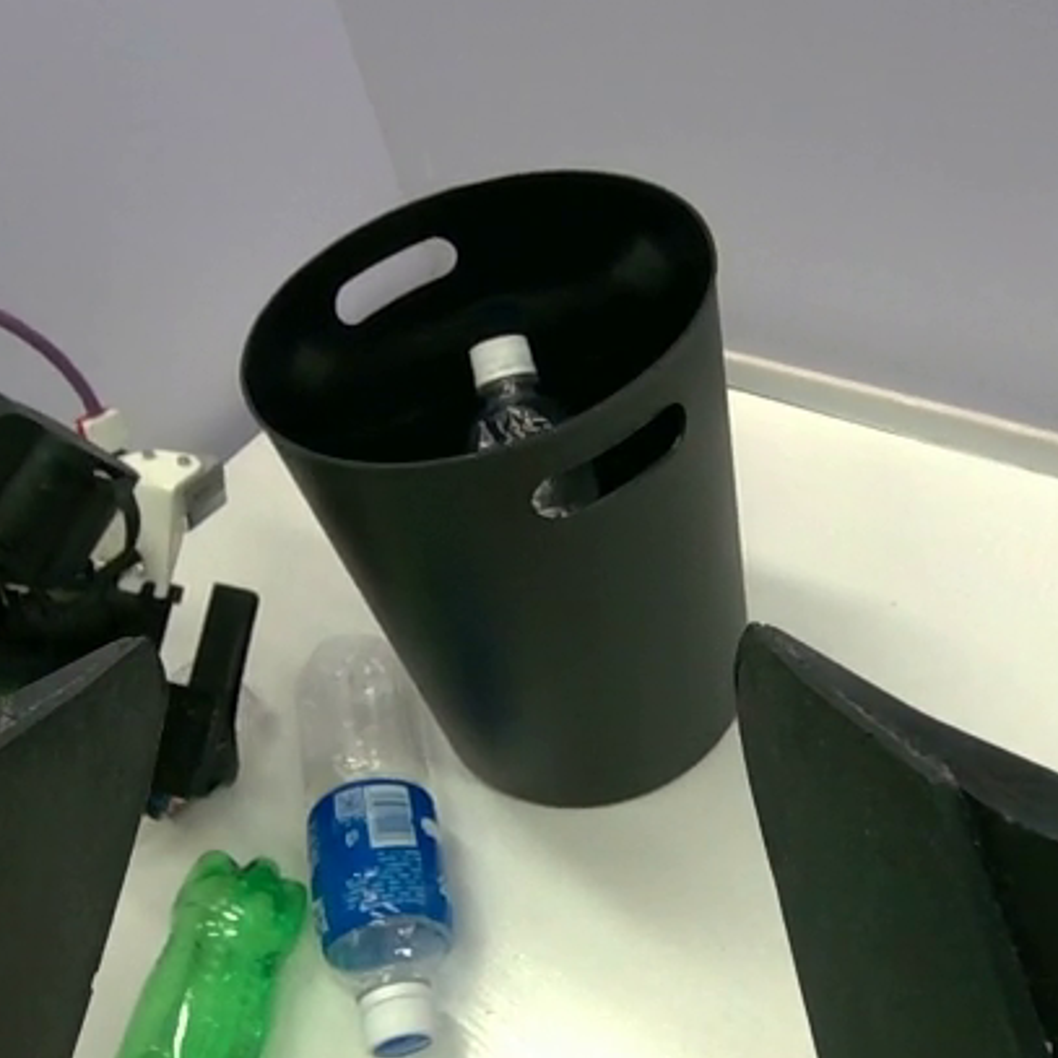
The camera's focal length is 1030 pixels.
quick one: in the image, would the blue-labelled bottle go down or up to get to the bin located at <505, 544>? up
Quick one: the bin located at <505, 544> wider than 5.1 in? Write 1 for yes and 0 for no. 1
